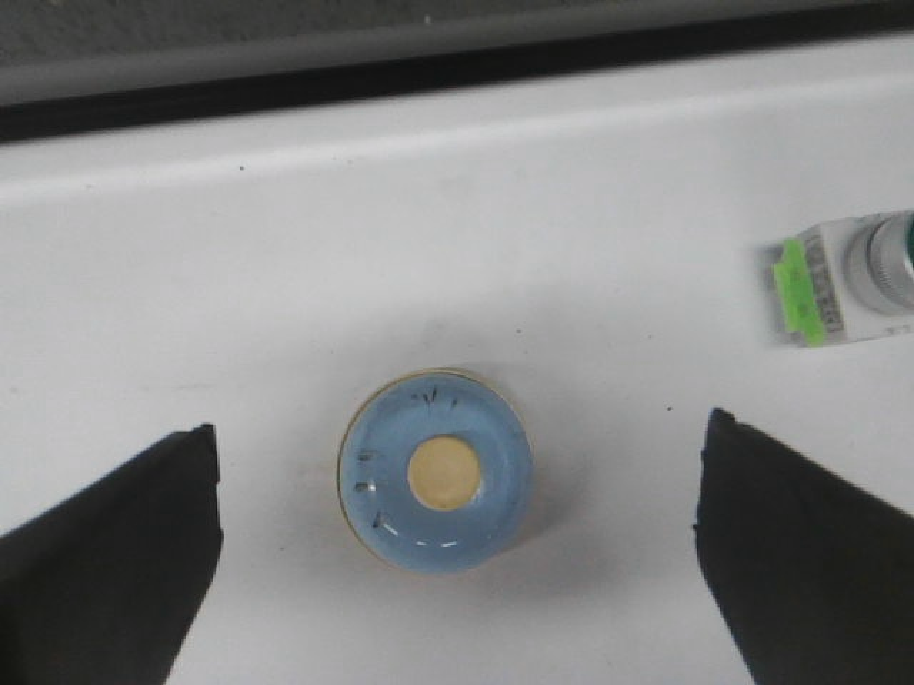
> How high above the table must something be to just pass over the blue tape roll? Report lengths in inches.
1.6 inches
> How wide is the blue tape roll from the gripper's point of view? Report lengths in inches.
2.2 inches
